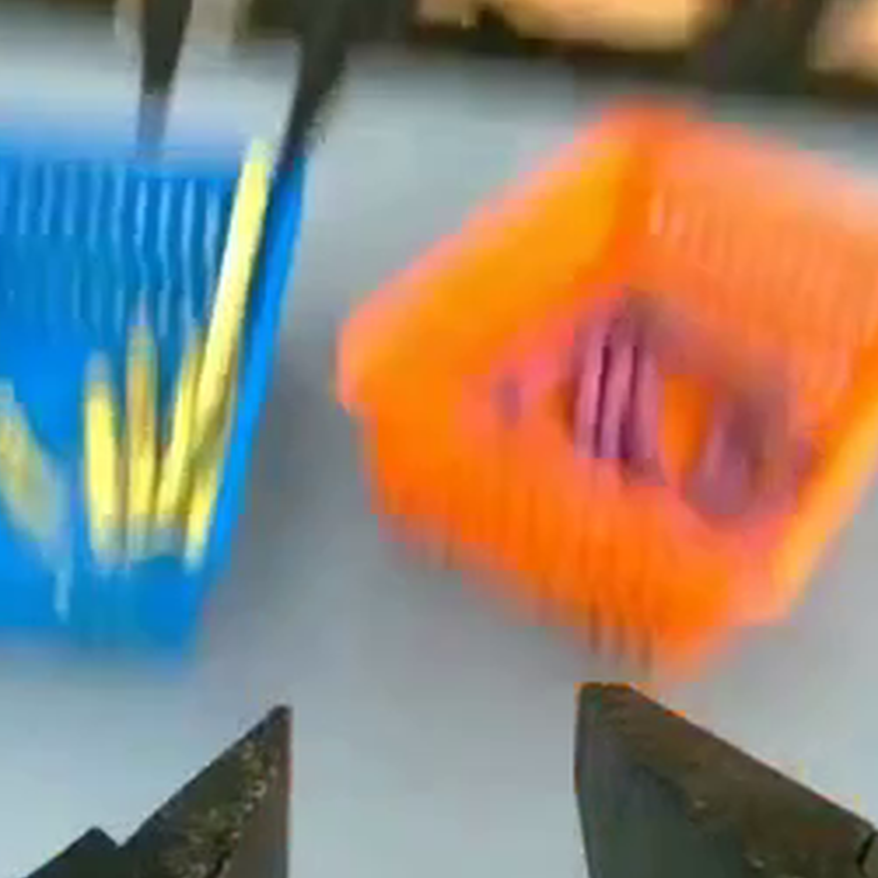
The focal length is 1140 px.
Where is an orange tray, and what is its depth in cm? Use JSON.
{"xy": [809, 267], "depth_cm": 32.9}
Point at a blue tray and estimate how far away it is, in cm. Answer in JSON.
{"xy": [33, 236], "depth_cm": 33.8}
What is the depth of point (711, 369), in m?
0.345
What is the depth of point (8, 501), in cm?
30.3
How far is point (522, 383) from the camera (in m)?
0.336
